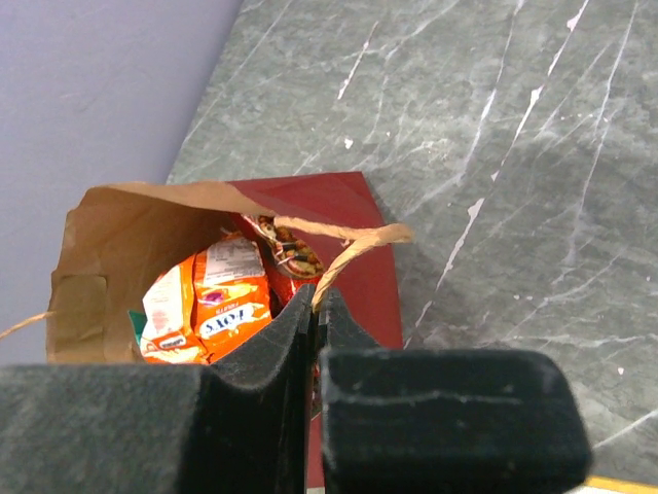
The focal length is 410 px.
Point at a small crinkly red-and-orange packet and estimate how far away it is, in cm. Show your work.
Location: (207, 306)
Endpoints: (139, 347), (264, 271)
Size in pixels = sqrt((264 - 139)^2 + (347 - 271)^2) = 146 px
True size: about 11.8 cm
Depth = focal length * true size / size in pixels = 410 * 11.8 / 146 = 33.1 cm
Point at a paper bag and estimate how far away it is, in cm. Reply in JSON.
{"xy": [129, 232], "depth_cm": 36.0}
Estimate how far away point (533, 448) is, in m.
0.029
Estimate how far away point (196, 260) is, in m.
0.343
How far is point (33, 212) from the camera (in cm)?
58.9
